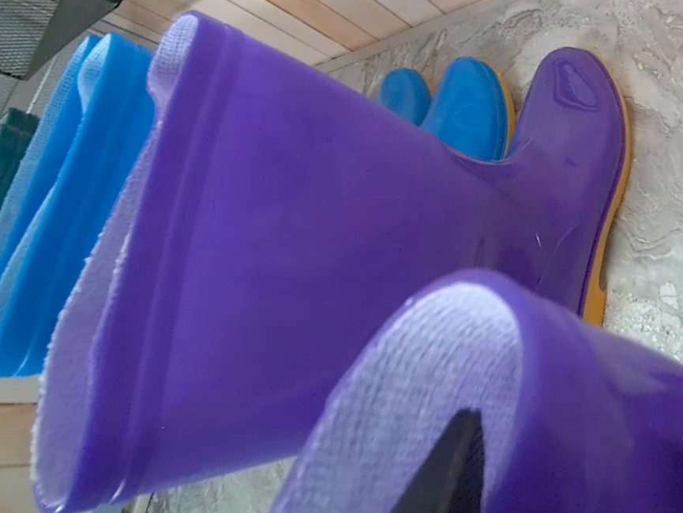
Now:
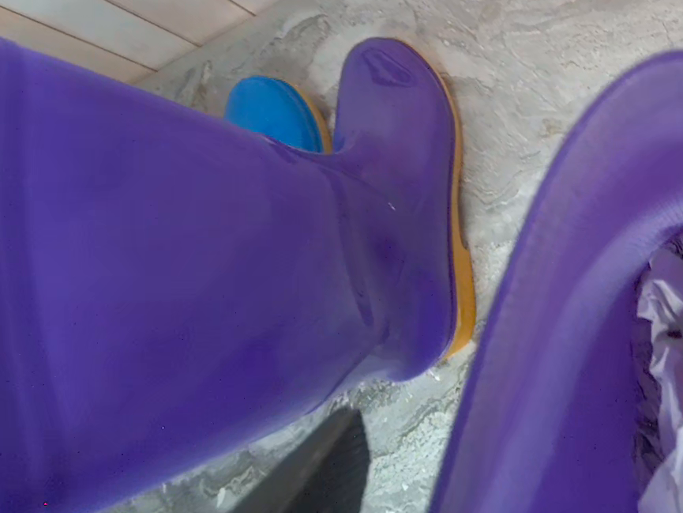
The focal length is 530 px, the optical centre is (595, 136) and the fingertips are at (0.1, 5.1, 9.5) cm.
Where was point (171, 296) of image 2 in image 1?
[297, 291]
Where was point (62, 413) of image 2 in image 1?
[170, 387]
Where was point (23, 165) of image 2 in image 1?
[212, 147]
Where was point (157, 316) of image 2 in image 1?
[278, 310]
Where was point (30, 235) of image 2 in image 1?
[198, 213]
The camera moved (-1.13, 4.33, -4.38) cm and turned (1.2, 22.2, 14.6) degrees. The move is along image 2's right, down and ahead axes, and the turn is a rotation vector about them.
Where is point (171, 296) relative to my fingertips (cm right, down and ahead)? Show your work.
In image 1: (297, 291)
Lens distortion: small
Without the rotation = (297, 291) rotated by (-1.2, -22.2, -14.6) degrees = (8, 494)
Disparity in y = 494 − 296 = 198 px
Pixels from centre = 494 − 136 = 358 px
Depth = (focal length × move down − pixels from centre × move ahead) / disparity = (530 × 4.33 − 358 × (-4.38)) / 198 = (2294.9 − (-1568.04)) / 198 = 3862.94 / 198 = 19.5 cm
Right of the camera ≈ -15.6 cm
Down from the camera ≈ 5.5 cm
From the fingertips = (right, down, depth) − fingertips = (-15.6, 5.5, 19.5) − (0.1, 5.1, 9.5) = (-15.7, 0.4, 10.0) cm
Between the fingers? no
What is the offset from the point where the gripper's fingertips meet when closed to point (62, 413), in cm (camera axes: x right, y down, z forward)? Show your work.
In image 1: (170, 387)
Lens distortion: small
Without the rotation = (170, 387) rotated by (-1.2, -22.2, -14.6) degrees = (-211, 735)
Disparity in y = 735 − 413 = 322 px
Pixels from centre = 735 − 136 = 599 px
Depth = (focal length × move down − pixels from centre × move ahead) / disparity = (530 × 4.33 − 599 × (-4.38)) / 322 = (2294.9 − (-2623.62)) / 322 = 4918.52 / 322 = 15.3 cm
Right of the camera ≈ -15.4 cm
Down from the camera ≈ 7.4 cm
From the fingertips = (right, down, depth) − fingertips = (-15.4, 7.4, 15.3) − (0.1, 5.1, 9.5) = (-15.5, 2.3, 5.8) cm
Between the fingers? no
